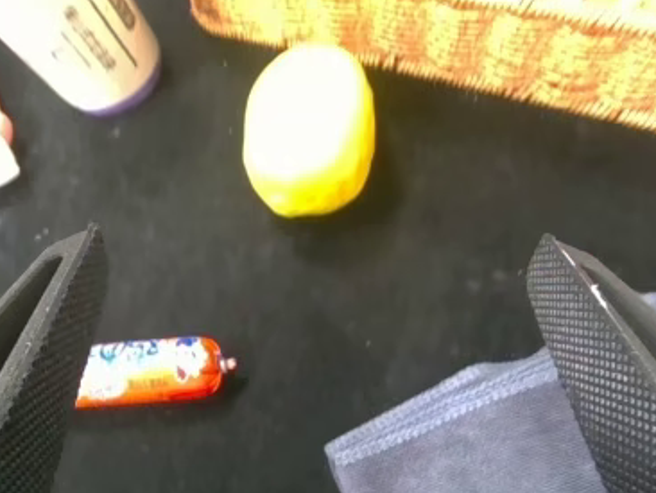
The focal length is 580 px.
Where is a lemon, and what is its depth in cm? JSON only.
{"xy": [310, 128], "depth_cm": 25.0}
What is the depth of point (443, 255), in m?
0.271
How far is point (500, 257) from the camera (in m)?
0.265
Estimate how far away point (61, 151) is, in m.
0.336
